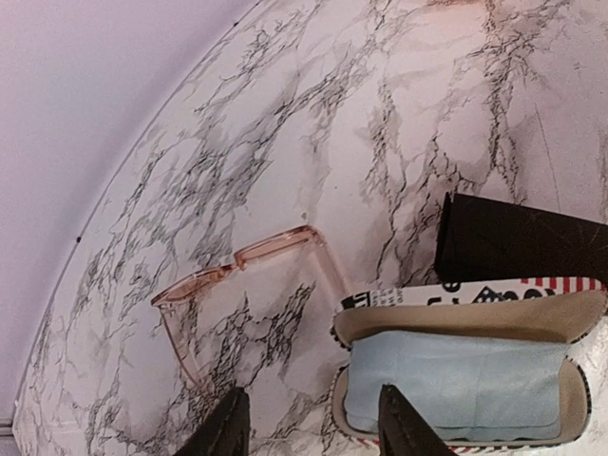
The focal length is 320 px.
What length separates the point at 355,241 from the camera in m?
0.233

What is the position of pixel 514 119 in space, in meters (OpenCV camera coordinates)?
(0.168, -0.095, 0.216)

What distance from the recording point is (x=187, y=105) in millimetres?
365

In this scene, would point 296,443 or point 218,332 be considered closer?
point 296,443

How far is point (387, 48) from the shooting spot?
285mm

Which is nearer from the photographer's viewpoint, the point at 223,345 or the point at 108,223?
the point at 223,345

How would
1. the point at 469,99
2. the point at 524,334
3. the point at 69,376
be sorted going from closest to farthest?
1. the point at 524,334
2. the point at 469,99
3. the point at 69,376

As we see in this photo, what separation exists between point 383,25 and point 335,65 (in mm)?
79

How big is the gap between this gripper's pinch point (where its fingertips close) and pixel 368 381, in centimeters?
9.5

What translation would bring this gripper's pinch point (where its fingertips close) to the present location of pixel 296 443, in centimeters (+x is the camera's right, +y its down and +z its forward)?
(-1.0, 9.7, 10.5)

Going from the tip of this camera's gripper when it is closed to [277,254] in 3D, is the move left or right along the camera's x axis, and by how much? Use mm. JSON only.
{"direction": "left", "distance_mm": 26}

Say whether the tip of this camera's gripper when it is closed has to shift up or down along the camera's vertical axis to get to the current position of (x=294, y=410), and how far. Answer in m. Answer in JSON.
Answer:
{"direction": "down", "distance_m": 0.073}

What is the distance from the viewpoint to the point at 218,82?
1.183ft

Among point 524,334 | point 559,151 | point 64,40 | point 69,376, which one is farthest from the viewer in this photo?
point 69,376

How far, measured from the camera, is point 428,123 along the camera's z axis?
24.2 centimetres

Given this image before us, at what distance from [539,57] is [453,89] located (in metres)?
0.107

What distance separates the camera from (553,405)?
0.452 feet

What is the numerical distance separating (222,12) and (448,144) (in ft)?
1.342

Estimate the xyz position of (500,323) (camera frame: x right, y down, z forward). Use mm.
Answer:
(102, 48, 148)

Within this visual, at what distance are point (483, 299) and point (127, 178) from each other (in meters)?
0.403

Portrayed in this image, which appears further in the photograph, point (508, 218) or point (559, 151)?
point (559, 151)

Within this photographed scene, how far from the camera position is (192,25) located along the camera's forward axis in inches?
15.05

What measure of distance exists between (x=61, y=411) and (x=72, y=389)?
0.052 metres

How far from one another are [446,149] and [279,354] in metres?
0.201

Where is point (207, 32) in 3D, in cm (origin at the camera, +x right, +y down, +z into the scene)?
(-15.7, -30.9, 40.8)

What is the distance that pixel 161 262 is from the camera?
293 mm

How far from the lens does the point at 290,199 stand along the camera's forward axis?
0.264 metres
